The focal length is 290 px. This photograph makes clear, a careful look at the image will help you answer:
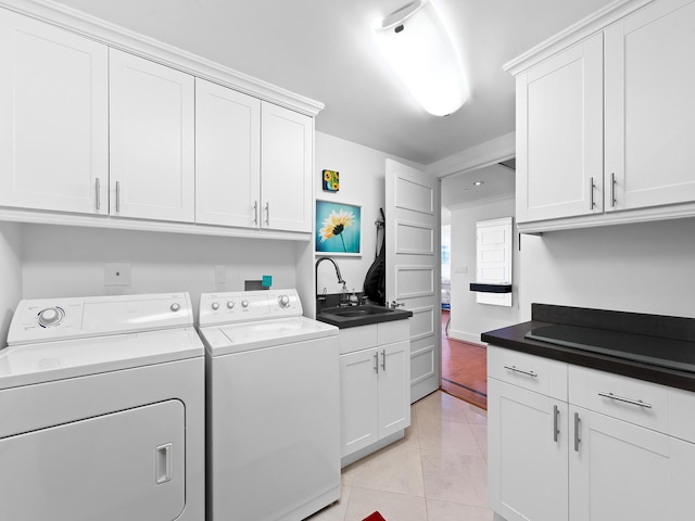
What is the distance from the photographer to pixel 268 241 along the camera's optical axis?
2.14m

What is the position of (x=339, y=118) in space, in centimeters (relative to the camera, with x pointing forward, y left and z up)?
(231, 7, 113)

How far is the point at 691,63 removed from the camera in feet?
3.74

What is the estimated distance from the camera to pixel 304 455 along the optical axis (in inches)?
60.3

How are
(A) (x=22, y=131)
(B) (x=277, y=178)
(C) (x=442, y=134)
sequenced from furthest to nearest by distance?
(C) (x=442, y=134) → (B) (x=277, y=178) → (A) (x=22, y=131)

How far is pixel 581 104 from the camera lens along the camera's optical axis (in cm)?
142

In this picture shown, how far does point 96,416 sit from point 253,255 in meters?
1.22

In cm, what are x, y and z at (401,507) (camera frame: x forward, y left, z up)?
(162, -30, -139)

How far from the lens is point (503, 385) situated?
1.43 m

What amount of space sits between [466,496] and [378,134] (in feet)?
8.83

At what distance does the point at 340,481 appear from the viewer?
173cm

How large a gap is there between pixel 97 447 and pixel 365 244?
2.22 metres

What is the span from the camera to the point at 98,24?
4.26 ft

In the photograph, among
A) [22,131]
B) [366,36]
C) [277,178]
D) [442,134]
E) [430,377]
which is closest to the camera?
[22,131]

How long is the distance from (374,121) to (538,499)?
252 cm

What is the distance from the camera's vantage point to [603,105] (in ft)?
4.43

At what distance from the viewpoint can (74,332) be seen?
1.32 m

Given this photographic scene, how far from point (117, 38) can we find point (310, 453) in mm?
2263

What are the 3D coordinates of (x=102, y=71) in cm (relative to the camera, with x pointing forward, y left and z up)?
(134, 113, 88)

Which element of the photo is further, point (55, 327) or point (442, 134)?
point (442, 134)

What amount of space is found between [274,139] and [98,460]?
5.77 feet

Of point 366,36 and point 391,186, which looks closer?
point 366,36
